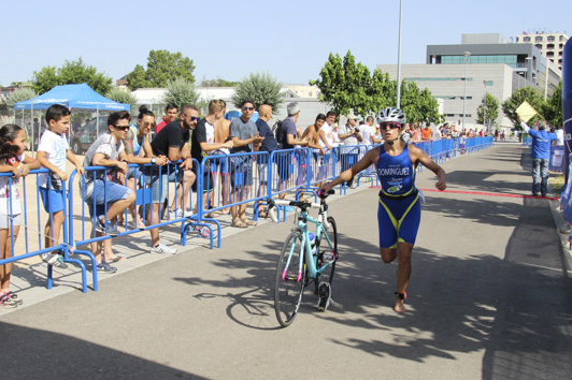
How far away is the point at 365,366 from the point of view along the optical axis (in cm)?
519

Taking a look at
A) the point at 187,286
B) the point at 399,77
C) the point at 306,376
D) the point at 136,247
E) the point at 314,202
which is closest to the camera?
the point at 306,376

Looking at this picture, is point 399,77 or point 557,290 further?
point 399,77

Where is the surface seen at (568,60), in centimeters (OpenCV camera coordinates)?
(622, -285, 1536)

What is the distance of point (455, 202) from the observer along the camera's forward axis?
53.2 feet

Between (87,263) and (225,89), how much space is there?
224ft

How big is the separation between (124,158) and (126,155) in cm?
36

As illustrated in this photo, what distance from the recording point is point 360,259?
929 cm

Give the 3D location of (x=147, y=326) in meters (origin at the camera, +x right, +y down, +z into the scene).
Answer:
(-1.23, 1.22, 5.95)

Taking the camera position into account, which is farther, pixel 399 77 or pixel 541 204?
pixel 399 77

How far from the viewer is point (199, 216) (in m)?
10.2

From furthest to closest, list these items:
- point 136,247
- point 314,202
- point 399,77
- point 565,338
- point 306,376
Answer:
point 399,77 → point 314,202 → point 136,247 → point 565,338 → point 306,376

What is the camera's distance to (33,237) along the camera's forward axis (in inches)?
382

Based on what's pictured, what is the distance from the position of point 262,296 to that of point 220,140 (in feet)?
14.9

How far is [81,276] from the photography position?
772 centimetres

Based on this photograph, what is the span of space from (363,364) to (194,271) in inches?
135

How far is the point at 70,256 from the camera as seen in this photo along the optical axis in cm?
831

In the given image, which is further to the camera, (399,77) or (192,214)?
(399,77)

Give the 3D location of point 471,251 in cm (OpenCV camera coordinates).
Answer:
(272, 91, 1008)

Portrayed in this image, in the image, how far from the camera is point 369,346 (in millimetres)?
5685

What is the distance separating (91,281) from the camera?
7.53 metres

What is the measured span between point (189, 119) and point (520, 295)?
17.0 ft

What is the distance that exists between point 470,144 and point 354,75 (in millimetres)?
17267
